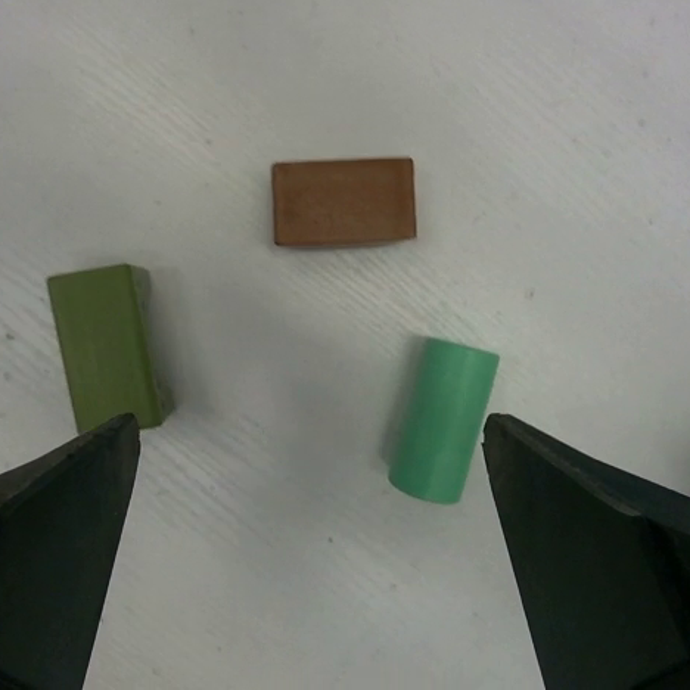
<question>From the camera's view, the space between the brown-orange block at column 344, row 202 and the olive block at column 108, row 345 lies on which side of the brown-orange block at column 344, row 202, left or right?</question>
<answer>left</answer>
<question>Which direction, left or right, would the olive block at column 108, row 345 need to go to end up on the other side of the mint-green cylinder at column 441, row 419 as seen by the camera?</question>
<answer>right</answer>
<question>Rotating the picture 90 degrees counterclockwise, which would sit farther left, the brown-orange block at column 344, row 202 or the olive block at column 108, row 345?</question>
<answer>the brown-orange block</answer>
